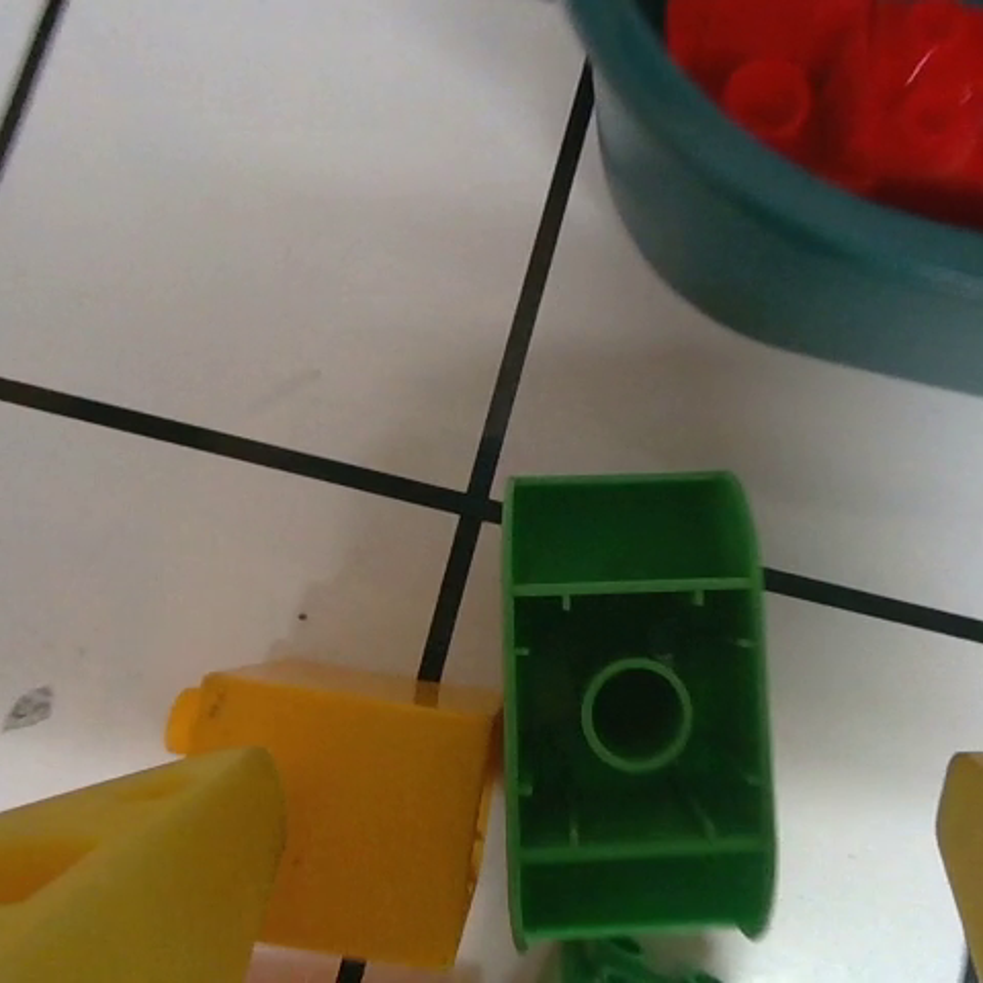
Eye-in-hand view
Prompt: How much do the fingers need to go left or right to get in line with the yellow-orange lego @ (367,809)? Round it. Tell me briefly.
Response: 3 centimetres left, approximately.

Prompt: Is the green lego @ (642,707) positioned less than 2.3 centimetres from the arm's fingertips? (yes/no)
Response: yes

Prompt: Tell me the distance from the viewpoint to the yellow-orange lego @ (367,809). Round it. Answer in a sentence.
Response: It's roughly 10 centimetres from the lens.

